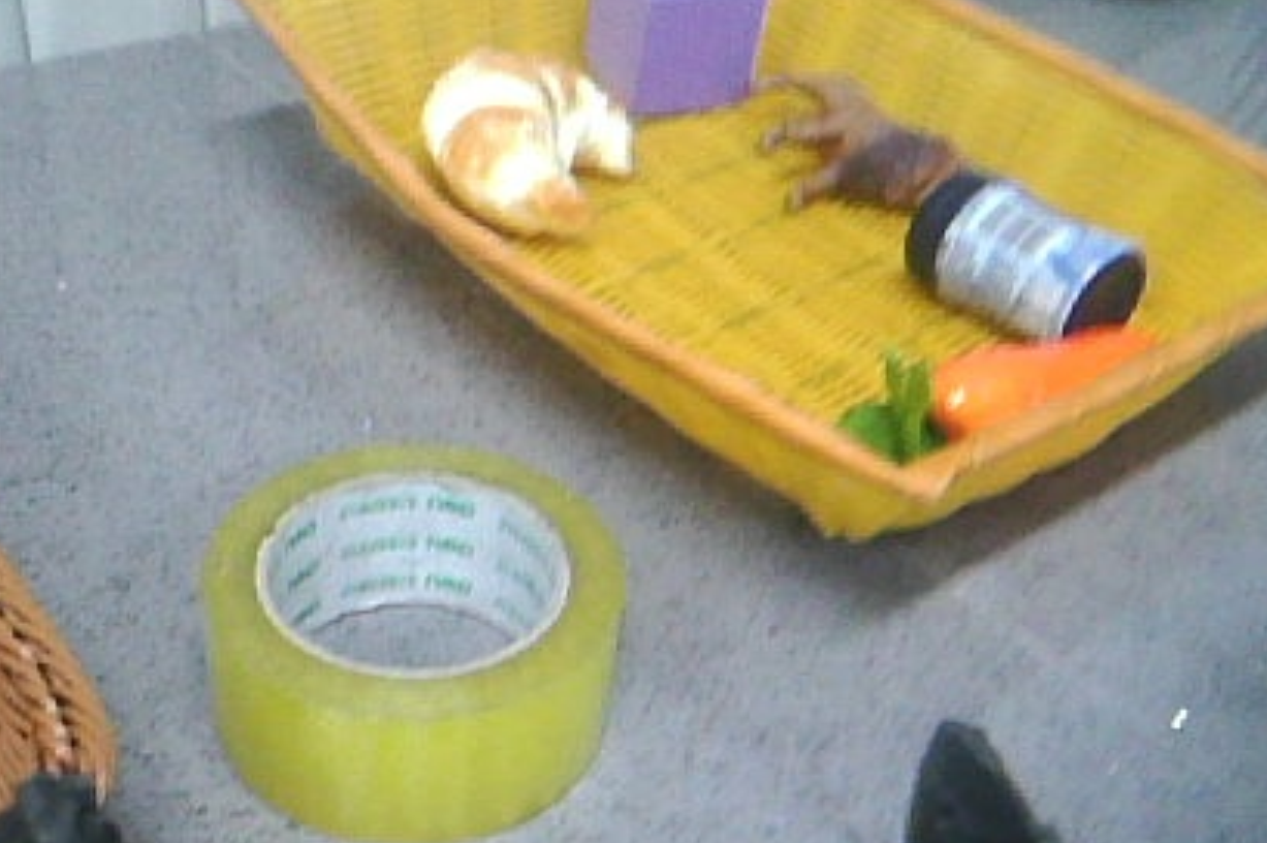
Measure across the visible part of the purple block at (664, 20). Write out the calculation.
Physical span ≈ 7.9 cm
Edges: (590, 20), (763, 20)
Apparent span = 763 − 590 = 173 px
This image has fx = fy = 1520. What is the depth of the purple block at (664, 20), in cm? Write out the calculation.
Depth = focal length × physical span / apparent span = 1520 × 7.9 / 173 = 69.4 cm
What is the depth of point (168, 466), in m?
0.502
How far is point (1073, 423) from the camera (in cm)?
44.7
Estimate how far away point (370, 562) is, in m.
0.448
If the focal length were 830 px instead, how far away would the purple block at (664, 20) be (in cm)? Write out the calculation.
Depth = focal length × physical span / apparent span = 830 × 7.9 / 173 = 37.9 cm
